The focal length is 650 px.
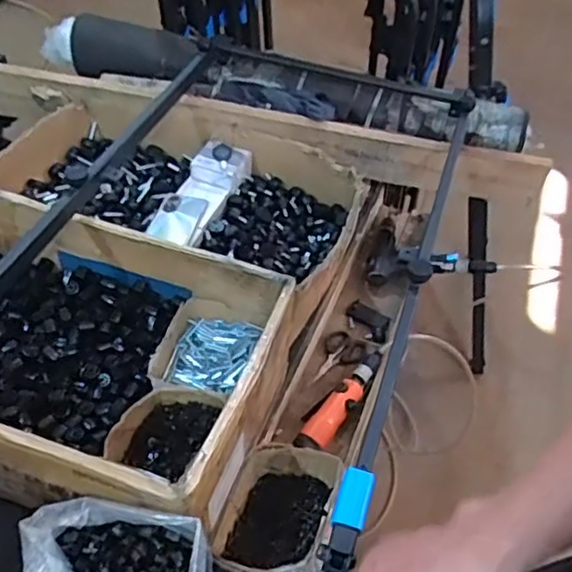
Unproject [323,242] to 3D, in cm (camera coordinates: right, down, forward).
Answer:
(6.5, -7.5, 113.5)

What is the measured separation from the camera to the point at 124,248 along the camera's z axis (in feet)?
3.11

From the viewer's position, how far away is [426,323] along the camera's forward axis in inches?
71.74

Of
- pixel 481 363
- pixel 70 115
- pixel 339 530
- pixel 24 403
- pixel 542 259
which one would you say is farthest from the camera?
pixel 542 259

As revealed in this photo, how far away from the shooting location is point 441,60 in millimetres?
1396

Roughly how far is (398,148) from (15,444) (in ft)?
2.59

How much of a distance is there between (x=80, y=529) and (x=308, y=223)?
685mm

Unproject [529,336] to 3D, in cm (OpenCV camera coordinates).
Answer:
(75.9, 15.7, 201.7)

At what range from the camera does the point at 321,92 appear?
3.985ft

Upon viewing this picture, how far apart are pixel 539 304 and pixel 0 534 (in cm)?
164.4

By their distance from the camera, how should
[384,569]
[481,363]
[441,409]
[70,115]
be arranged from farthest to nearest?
[441,409], [481,363], [70,115], [384,569]

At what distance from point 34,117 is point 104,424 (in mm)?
732

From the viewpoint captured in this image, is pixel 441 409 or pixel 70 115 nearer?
pixel 70 115

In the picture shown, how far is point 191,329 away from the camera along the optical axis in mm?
976

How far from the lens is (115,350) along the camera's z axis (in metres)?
0.93

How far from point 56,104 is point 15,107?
8.6cm

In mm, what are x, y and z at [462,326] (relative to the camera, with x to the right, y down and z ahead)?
(455, 105, 1675)

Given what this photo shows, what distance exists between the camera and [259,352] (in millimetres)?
786

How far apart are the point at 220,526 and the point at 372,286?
1.785 ft

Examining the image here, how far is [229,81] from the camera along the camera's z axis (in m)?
1.27

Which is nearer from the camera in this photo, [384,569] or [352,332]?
[384,569]

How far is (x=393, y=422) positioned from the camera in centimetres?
161.5
